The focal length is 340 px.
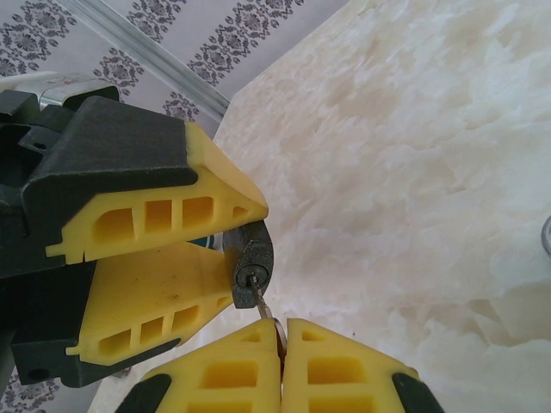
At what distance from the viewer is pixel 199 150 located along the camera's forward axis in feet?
0.324

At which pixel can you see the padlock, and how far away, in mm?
[252, 262], 111 mm

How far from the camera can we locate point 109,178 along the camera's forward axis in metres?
0.077

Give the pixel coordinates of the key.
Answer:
(263,307)

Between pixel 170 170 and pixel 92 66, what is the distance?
67.0 cm

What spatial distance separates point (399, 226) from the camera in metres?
0.213

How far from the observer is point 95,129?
0.092 metres

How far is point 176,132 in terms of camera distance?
10.5cm

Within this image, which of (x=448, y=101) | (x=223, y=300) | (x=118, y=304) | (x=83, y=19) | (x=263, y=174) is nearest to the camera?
(x=118, y=304)

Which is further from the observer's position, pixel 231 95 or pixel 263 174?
pixel 231 95

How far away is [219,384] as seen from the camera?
7.3cm

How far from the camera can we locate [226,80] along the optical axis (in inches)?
27.62

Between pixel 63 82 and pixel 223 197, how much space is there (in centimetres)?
10.2

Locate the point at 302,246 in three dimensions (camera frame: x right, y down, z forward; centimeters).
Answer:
(2.2, 3.0, 28.0)

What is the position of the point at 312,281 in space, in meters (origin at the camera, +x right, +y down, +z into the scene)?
(0.027, 0.053, 0.249)

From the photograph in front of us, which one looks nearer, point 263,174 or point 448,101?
point 448,101

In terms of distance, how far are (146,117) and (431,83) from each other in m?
0.227

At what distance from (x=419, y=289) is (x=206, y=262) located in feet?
0.385

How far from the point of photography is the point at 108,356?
10.8 cm
